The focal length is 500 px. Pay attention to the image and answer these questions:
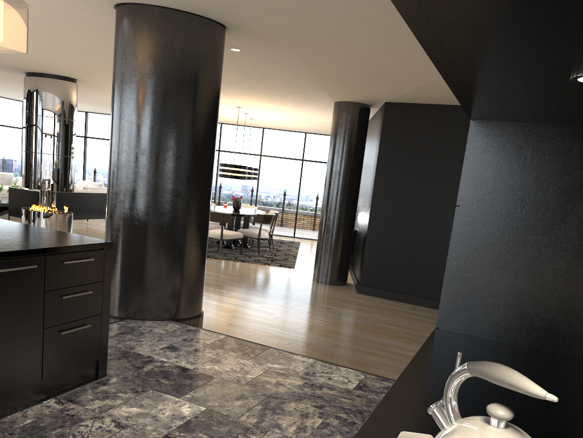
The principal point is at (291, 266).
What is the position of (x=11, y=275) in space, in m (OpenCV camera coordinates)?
(-1.35, 0.04, 2.42)

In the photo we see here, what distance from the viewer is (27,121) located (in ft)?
26.9

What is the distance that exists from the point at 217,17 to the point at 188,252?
6.29ft

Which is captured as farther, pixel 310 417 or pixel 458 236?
pixel 310 417

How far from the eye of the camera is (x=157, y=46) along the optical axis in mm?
3924

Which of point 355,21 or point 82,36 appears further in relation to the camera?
point 82,36

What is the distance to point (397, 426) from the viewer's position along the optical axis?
45.2 inches

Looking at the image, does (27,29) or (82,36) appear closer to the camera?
(27,29)

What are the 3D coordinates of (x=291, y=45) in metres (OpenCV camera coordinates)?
(0.00, -2.02, 4.60)

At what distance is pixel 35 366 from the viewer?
2.64 meters

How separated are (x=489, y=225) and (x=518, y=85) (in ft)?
2.39

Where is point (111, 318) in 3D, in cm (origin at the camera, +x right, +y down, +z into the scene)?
(-155, 44, 432)

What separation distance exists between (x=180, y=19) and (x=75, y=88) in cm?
514

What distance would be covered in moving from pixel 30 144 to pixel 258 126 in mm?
5890

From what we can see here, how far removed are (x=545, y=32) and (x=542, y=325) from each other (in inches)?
50.4

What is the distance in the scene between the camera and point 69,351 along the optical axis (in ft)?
9.28

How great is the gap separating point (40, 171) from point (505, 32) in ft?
28.6

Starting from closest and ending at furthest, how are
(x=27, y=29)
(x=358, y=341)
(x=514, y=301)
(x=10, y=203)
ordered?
(x=514, y=301), (x=27, y=29), (x=358, y=341), (x=10, y=203)

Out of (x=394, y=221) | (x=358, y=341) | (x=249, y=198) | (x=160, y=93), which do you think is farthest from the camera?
(x=249, y=198)

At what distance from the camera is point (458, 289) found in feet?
6.46

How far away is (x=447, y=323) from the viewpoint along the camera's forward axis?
200cm

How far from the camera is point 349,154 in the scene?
24.4ft

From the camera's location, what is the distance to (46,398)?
2763mm
